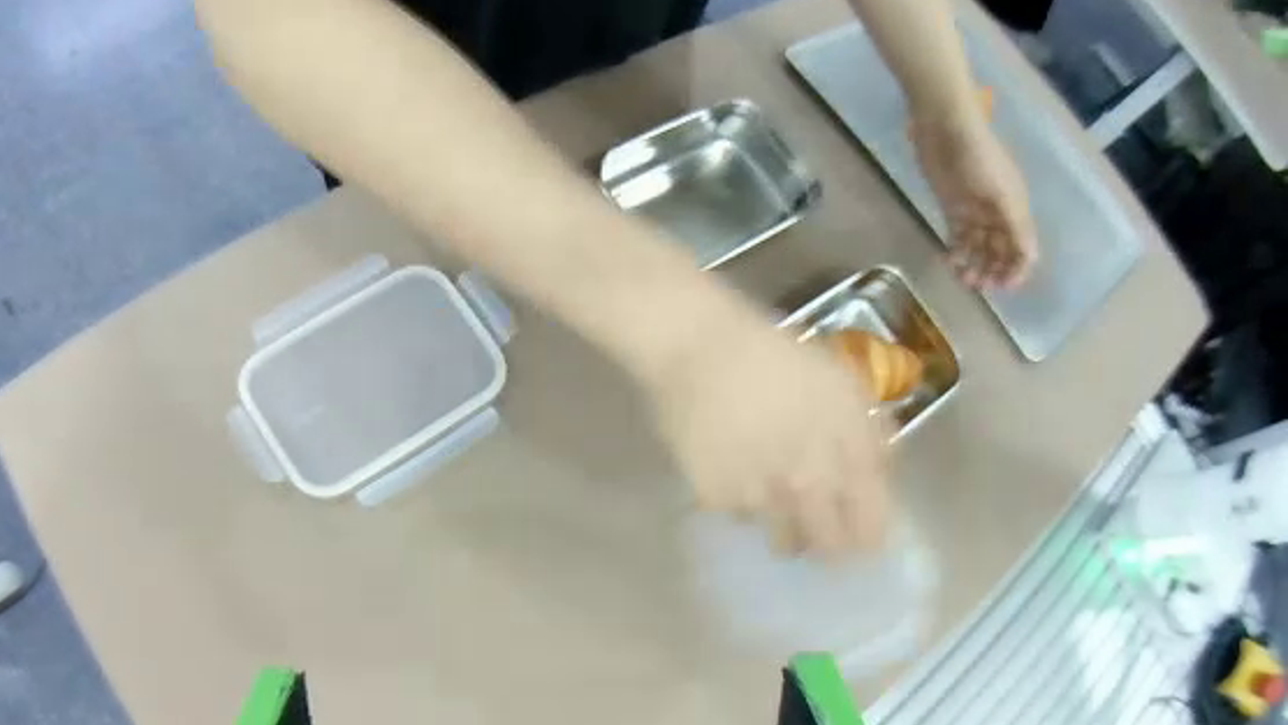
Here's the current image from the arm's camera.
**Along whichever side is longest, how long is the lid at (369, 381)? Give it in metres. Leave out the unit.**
0.186

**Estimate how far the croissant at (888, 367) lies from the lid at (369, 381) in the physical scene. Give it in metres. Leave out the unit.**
0.417

